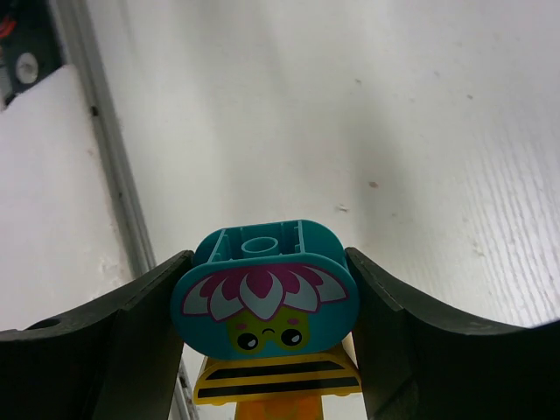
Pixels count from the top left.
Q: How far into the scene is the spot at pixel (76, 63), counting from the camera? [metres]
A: 0.328 metres
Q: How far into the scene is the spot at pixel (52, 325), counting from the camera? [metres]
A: 0.074 metres
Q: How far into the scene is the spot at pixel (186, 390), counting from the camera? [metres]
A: 0.320 metres
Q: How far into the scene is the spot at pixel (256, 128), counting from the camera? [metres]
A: 0.266 metres
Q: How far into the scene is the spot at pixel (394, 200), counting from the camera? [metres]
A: 0.233 metres
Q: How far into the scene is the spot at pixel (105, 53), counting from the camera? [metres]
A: 0.318 metres
